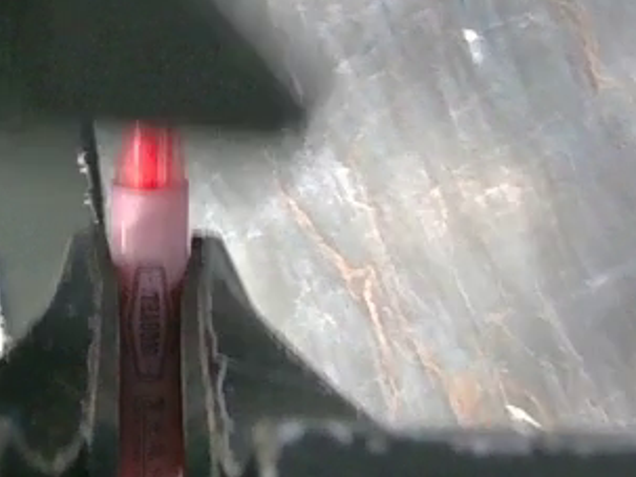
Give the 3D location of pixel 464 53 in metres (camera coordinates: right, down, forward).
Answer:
(0.044, -0.057, 0.283)

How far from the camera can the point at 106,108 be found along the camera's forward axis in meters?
0.105

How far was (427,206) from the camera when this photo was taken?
28.6 centimetres

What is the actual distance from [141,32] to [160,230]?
0.102 ft

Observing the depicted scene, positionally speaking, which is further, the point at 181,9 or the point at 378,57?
the point at 378,57

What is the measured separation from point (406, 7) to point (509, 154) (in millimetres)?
60

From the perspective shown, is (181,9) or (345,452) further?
(181,9)

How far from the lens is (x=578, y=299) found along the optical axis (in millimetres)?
261

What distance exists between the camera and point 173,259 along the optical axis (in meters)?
0.123

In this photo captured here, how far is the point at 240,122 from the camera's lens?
11.3 centimetres

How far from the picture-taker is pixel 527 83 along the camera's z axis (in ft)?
0.891

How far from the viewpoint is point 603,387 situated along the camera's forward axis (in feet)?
0.840

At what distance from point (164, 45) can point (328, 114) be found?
20.1cm

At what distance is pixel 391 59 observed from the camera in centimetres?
29.5

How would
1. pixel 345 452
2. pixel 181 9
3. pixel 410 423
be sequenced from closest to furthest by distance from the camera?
pixel 345 452, pixel 181 9, pixel 410 423

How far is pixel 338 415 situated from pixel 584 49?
0.680 feet

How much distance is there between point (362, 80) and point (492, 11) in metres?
0.047

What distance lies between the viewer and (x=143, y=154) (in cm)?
12.5

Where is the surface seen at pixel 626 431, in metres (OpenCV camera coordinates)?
(0.077, 0.048, 0.253)

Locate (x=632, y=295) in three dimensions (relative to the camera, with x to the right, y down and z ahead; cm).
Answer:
(8.0, 1.4, 25.4)

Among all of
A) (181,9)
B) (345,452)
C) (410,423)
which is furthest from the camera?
(410,423)

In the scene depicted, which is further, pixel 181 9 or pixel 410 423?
pixel 410 423

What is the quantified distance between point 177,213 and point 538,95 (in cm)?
16.9
